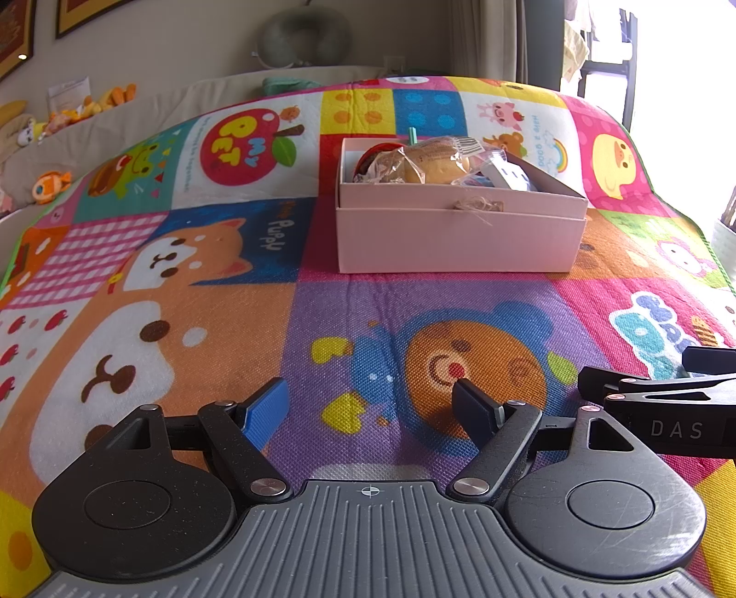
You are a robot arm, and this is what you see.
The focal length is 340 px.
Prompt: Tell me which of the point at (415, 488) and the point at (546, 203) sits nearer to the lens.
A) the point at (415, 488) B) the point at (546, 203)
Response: A

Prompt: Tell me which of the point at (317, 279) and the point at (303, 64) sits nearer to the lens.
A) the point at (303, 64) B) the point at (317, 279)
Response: B

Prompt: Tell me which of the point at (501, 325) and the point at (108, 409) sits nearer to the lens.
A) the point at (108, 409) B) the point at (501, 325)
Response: A

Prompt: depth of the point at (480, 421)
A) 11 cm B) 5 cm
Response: A

